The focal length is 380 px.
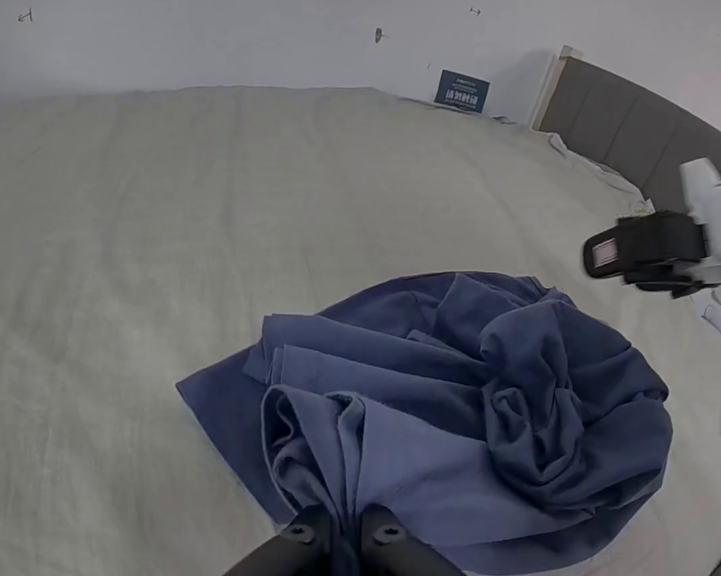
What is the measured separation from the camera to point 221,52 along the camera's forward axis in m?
0.86

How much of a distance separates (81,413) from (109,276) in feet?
0.43

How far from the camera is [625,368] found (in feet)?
0.60

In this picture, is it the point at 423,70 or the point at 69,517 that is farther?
the point at 423,70

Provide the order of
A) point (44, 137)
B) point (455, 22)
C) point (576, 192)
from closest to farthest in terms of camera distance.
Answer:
point (44, 137) < point (576, 192) < point (455, 22)

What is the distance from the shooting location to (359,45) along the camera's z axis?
3.128 ft

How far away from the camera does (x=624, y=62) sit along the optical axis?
109.6 centimetres

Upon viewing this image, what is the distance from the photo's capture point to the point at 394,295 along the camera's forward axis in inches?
12.41

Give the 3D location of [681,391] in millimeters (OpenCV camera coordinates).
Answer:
(385, 106, 339)

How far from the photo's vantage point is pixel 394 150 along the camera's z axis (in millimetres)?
613

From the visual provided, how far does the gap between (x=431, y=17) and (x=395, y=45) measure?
14.3 cm

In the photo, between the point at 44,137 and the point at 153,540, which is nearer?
the point at 153,540

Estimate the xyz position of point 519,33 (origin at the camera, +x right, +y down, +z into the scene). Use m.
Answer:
(0.509, -0.838, 1.002)

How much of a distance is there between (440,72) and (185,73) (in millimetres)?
734

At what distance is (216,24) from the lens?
0.81 meters

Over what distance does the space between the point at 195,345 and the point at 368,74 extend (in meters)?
1.03

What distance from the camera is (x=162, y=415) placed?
0.20 m

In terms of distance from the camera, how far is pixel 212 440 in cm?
19.6

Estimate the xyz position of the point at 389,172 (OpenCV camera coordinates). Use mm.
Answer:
(42, -168, 536)

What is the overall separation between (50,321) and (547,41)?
57.41 inches

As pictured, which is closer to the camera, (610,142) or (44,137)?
(44,137)

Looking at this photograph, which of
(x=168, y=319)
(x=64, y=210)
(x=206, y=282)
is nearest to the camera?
(x=168, y=319)

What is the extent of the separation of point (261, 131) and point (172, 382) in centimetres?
47.7
